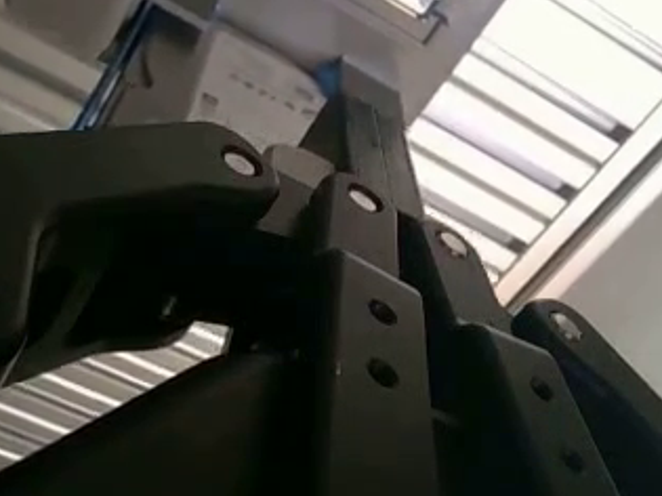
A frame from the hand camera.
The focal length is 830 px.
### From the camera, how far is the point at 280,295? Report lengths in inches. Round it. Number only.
4

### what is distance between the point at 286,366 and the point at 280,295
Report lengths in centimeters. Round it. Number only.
2

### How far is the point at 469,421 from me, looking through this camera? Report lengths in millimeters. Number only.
92

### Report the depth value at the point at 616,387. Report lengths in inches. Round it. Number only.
4

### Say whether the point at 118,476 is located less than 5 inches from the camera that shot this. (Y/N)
Y.

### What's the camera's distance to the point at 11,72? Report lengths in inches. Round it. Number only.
15

